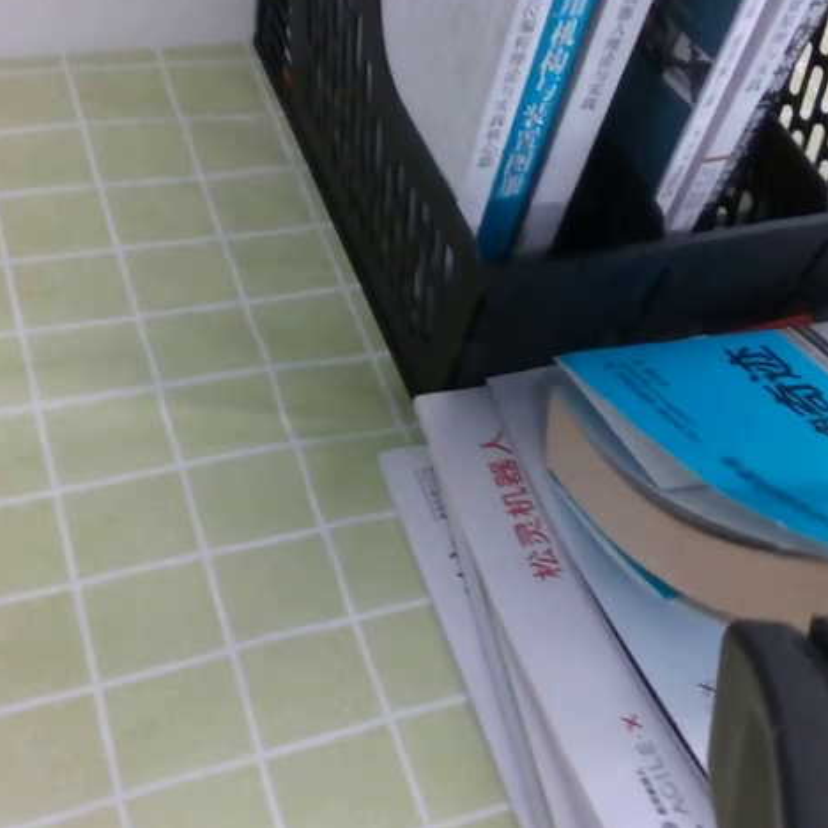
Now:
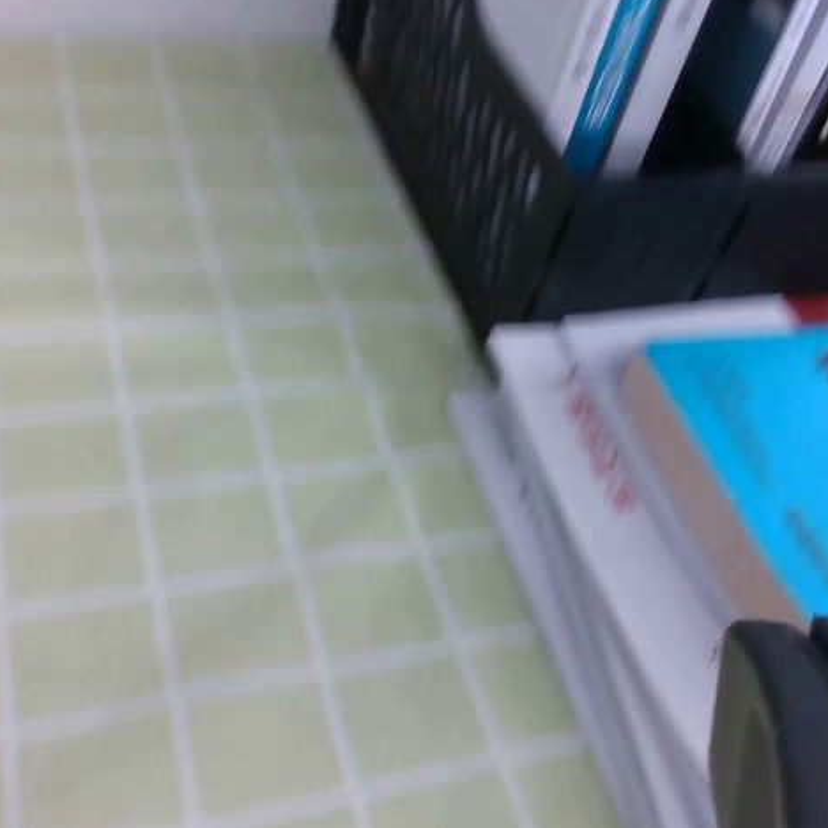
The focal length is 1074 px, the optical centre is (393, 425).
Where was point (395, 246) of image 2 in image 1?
[323, 285]
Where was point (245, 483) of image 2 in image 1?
[176, 570]
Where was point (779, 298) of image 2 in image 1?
[705, 336]
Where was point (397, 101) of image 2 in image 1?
[321, 125]
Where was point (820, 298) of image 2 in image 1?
[747, 328]
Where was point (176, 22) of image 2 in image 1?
[90, 33]
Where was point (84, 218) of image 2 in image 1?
[4, 278]
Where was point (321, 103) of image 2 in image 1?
[245, 118]
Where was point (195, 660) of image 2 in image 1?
[133, 767]
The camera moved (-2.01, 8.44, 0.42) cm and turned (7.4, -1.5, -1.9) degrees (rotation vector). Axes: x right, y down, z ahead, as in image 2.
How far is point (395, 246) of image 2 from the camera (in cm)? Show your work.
In image 1: (323, 285)
Lens distortion: small
Corrected for the turn = (323, 285) rotated by (-7.4, 1.5, 1.9) degrees = (354, 423)
Parallax in y = 423 - 246 = 177 px
Pixels from centre = 423 - 425 = -2 px
Depth = (focal length · move down - pixels from centre · move ahead) / parallax = (1074 · 8.44 - (-2) · 0.42) / 177 = (9064.56 - (-0.84)) / 177 = 9065.4 / 177 = 51.2 cm
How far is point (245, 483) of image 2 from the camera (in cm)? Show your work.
In image 1: (176, 570)
Lens distortion: small
Corrected for the turn = (176, 570) rotated by (-7.4, 1.5, 1.9) degrees = (193, 706)
Parallax in y = 706 - 483 = 223 px
Pixels from centre = 706 - 425 = 281 px
Depth = (focal length · move down - pixels from centre · move ahead) / parallax = (1074 · 8.44 - 281 · 0.42) / 223 = (9064.56 - 118.02) / 223 = 8946.54 / 223 = 40.1 cm
